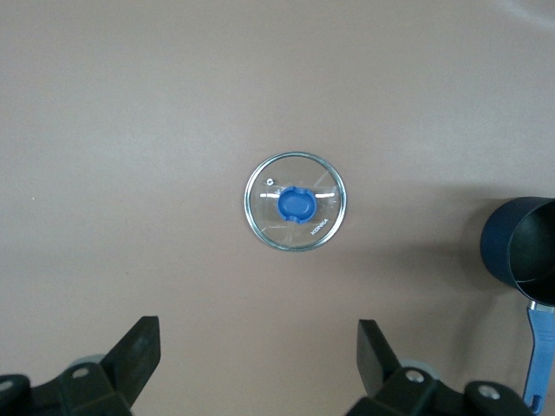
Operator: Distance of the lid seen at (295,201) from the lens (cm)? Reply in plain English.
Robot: 52 centimetres.
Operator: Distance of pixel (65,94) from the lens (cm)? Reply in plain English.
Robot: 56 centimetres.
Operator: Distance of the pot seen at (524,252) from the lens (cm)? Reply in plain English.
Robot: 58 centimetres.
